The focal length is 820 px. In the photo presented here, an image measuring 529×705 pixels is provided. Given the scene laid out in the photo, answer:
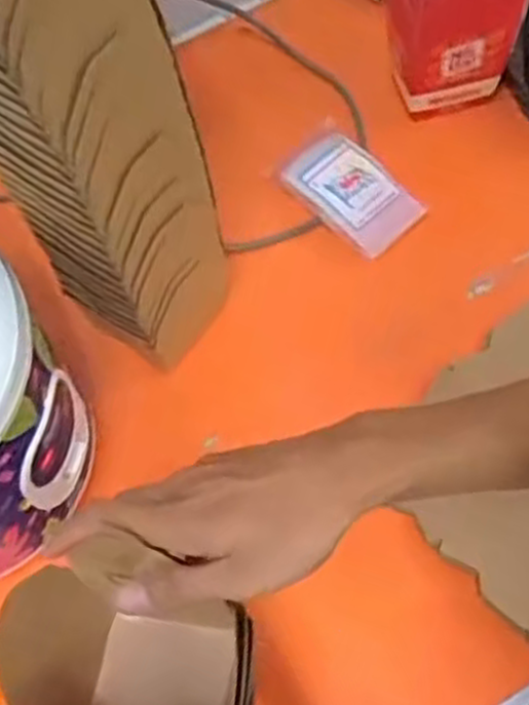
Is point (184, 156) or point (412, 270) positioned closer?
point (184, 156)

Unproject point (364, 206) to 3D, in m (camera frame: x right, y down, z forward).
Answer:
(0.098, -0.132, 0.825)

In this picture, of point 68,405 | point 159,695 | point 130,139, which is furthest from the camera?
point 68,405

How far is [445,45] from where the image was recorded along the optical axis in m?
0.816

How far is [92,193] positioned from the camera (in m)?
0.562

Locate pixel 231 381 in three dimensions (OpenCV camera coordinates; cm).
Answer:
(-3.4, 3.8, 90.8)

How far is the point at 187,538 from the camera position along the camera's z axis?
1.350 feet

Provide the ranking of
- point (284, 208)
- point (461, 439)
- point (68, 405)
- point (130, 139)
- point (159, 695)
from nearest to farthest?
point (461, 439), point (159, 695), point (130, 139), point (68, 405), point (284, 208)

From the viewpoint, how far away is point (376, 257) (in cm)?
81.7

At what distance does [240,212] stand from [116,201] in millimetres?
261

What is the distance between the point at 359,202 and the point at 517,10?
0.687 ft

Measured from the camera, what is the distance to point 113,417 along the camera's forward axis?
90.6 cm

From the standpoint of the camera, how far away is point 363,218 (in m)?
0.822

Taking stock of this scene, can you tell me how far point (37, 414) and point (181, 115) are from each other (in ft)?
0.733

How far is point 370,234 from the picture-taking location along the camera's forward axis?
0.815m

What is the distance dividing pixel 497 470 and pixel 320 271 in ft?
1.519

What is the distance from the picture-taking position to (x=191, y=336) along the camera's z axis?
0.766 m

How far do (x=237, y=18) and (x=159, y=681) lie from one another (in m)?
0.678

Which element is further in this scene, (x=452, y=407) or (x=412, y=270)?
(x=412, y=270)

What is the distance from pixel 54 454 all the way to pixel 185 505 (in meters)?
0.227

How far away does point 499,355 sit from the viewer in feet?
2.470

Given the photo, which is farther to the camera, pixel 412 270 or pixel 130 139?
pixel 412 270

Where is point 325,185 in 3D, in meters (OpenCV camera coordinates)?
(0.061, -0.154, 0.840)
